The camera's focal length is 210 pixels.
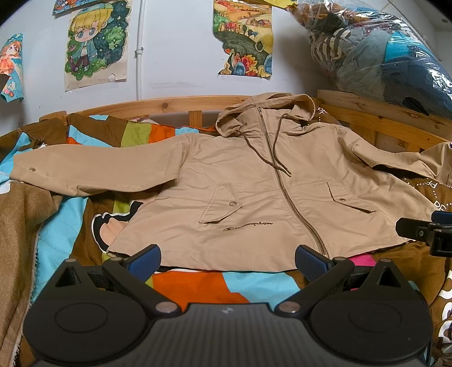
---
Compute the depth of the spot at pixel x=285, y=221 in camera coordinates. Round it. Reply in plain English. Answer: Close to 34 cm.
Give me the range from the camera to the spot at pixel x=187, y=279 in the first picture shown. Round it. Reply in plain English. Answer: Depth: 24 cm.
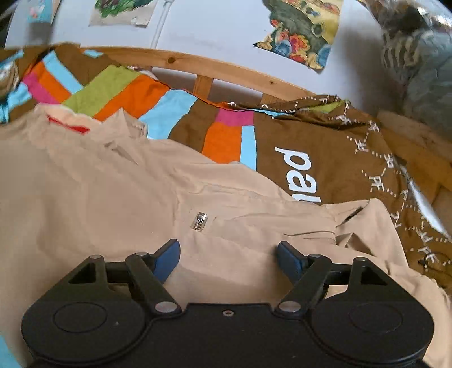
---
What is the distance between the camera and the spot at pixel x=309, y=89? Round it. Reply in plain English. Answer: I'd estimate 58 cm.
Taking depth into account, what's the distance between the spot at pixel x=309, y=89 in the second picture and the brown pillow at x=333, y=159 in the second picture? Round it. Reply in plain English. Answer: Roughly 34 cm in a straight line.
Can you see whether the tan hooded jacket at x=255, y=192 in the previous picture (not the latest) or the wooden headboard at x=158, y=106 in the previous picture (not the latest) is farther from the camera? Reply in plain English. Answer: the wooden headboard
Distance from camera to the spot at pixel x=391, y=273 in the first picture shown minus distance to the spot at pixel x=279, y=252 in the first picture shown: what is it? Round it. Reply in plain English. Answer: Around -21 cm, I think.
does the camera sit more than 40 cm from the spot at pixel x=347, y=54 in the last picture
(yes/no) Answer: Yes.
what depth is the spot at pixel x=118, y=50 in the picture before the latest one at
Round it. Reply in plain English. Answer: It's 54 cm away.
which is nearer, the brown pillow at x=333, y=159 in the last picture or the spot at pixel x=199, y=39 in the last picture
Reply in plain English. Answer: The brown pillow at x=333, y=159 in the last picture is closest.
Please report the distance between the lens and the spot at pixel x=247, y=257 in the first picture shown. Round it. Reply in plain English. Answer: Somewhere near 27 cm.
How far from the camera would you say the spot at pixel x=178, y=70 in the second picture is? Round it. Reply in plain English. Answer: Close to 50 cm.
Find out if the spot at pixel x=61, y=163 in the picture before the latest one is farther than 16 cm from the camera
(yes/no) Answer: Yes.
